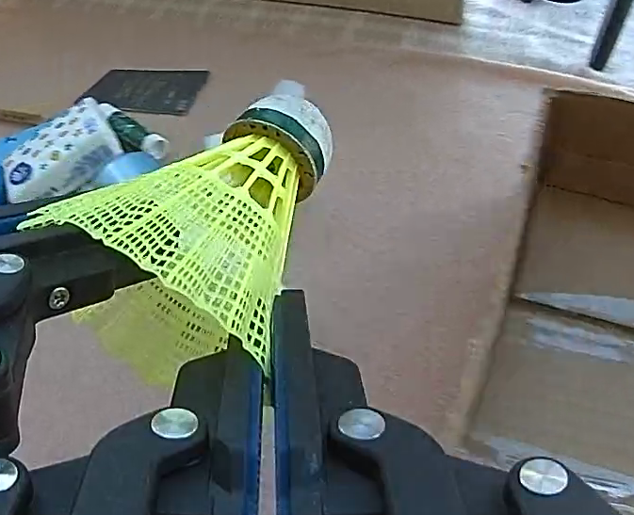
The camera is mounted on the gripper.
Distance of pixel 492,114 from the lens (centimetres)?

Approximately 37.1 cm.

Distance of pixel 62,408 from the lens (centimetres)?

Approximately 28.2 cm.

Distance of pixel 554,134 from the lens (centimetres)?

Approximately 29.3 cm.

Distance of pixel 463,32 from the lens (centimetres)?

Approximately 44.0 cm.

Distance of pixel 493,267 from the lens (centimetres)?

Approximately 30.1 cm.

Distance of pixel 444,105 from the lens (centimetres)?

Approximately 38.1 cm.

